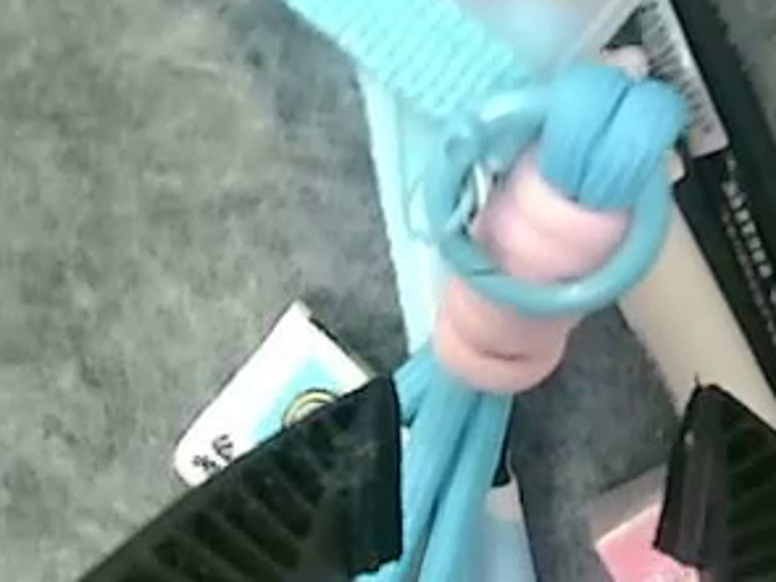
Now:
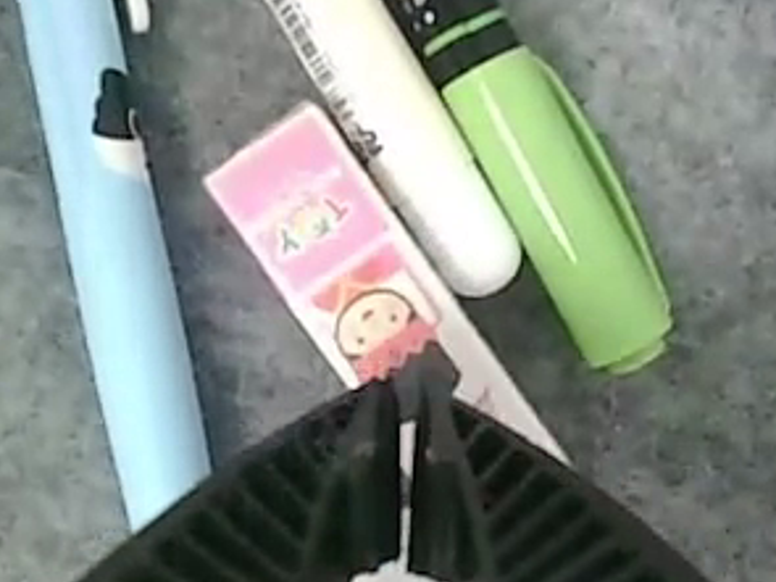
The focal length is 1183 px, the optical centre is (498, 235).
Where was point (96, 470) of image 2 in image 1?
out of view
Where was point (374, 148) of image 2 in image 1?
hidden
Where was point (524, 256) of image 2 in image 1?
out of view
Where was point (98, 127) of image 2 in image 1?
[494, 473]
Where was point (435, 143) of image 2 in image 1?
out of view
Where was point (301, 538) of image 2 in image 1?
on the gripper
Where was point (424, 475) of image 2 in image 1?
on the gripper
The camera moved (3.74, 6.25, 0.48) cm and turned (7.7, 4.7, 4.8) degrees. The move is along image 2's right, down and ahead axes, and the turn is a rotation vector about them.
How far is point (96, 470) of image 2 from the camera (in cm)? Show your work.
In image 1: out of view, so can't triangulate
Depth by eye ≈ 14.7 cm
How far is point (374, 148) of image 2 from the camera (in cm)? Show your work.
In image 1: hidden, so can't triangulate
Depth by eye ≈ 14.1 cm
